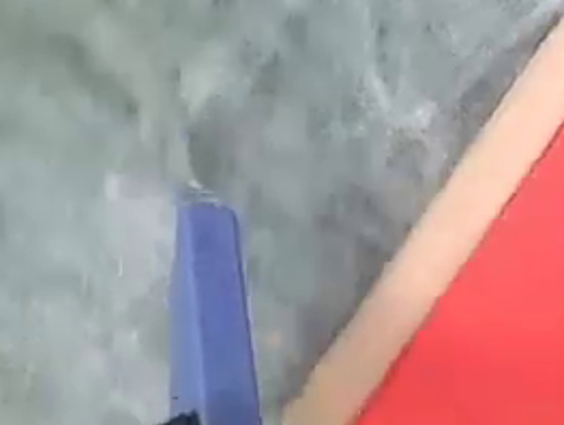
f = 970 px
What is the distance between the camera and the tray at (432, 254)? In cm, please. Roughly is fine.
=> 17 cm
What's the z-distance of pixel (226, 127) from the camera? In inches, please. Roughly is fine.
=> 7 in
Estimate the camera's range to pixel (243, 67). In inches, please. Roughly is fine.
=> 7 in
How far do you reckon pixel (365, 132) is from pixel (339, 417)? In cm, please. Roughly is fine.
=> 5 cm
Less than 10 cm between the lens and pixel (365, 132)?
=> no
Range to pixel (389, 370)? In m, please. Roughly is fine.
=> 0.17 m
